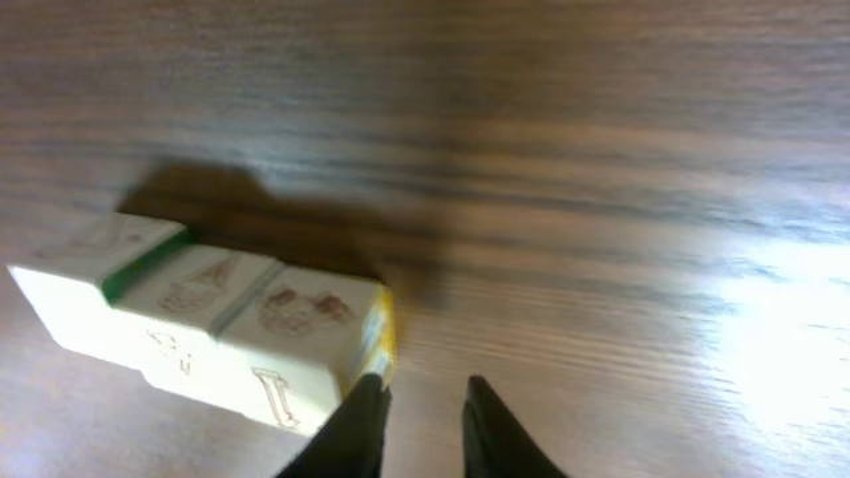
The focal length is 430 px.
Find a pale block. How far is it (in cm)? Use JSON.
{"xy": [181, 303], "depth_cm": 10.4}
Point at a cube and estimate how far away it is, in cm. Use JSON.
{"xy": [77, 272], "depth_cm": 10.5}
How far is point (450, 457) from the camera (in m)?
0.142
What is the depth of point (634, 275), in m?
0.090
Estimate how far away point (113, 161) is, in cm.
12.3
